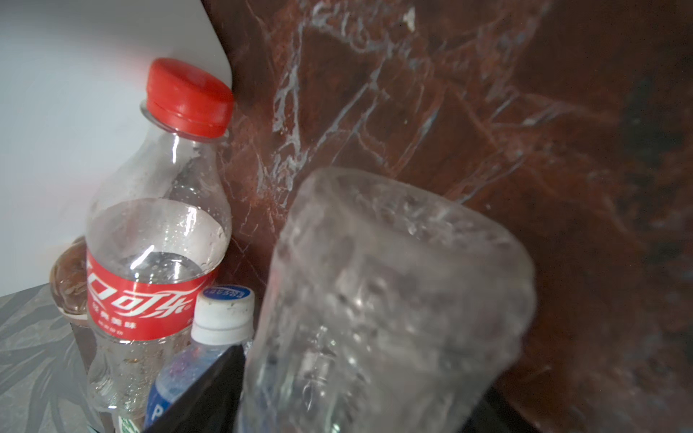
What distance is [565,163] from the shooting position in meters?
0.068

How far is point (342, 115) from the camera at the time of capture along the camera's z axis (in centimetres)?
10.1

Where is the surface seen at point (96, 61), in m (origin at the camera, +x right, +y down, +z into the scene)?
(-0.082, -0.050, 0.083)

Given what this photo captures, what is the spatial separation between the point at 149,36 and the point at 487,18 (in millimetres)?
120

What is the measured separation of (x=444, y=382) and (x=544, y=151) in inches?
2.71

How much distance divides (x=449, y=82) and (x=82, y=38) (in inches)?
4.67

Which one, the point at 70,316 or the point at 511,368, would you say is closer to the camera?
the point at 511,368

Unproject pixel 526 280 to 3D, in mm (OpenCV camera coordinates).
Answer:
(60, 18, 77)

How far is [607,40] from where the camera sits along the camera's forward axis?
6.0 cm

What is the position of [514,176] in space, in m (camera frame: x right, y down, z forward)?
(0.054, -0.012, 0.075)

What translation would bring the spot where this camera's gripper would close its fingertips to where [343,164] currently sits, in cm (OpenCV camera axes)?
(0.4, -7.2, 1.1)

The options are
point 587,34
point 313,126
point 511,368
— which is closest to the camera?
point 587,34

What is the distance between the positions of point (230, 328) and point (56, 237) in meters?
0.143

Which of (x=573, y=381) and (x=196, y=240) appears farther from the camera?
(x=196, y=240)

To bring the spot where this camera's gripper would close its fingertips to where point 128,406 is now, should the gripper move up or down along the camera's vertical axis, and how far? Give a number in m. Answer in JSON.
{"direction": "down", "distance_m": 0.074}

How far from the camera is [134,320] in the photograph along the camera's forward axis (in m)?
0.122

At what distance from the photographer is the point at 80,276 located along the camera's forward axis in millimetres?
170

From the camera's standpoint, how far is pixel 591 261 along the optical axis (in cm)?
6.9

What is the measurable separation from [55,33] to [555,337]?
0.576 feet

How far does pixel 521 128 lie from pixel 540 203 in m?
0.022

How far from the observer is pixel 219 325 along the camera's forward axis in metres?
0.122

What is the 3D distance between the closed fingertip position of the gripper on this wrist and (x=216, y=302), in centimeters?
6.7

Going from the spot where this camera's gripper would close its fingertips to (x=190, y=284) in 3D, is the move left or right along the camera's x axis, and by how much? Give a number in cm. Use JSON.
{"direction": "left", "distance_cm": 7.4}

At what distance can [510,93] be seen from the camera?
7.2 cm

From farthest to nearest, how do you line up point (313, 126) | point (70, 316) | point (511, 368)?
point (70, 316), point (313, 126), point (511, 368)

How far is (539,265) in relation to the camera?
2.95 inches

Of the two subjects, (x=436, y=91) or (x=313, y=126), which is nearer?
(x=436, y=91)
